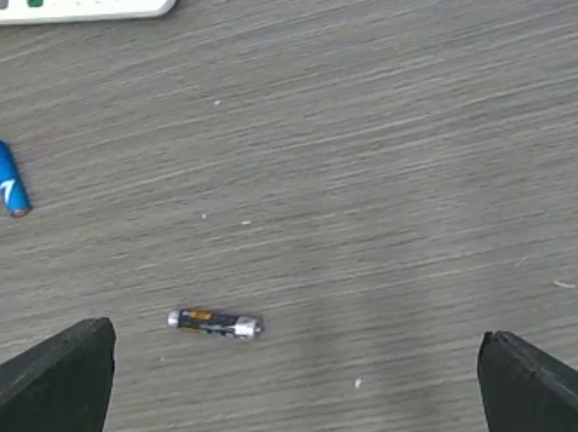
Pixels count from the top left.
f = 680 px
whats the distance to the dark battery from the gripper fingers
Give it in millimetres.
160mm.
